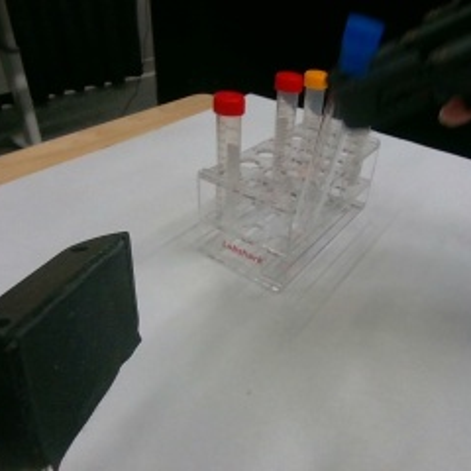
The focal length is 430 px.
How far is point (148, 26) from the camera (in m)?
2.54
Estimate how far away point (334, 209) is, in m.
0.39
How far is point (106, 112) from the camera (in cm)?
214.4
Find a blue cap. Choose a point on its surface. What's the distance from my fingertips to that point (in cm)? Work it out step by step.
Where the fingertips would meet: at (330, 264), depth ≈ 11.4 cm
Blue cap: at (360, 42), depth ≈ 18.1 cm
Forward = object depth − fingertip depth = 18.1 − 11.4 = 6.7 cm
Right of the fingertips ≈ 1.8 cm
Down from the fingertips ≈ -9.0 cm
Distance = √(forward² + right² + down²) = √(6.7² + 1.8² + (-9.0)²) = 11.4 cm
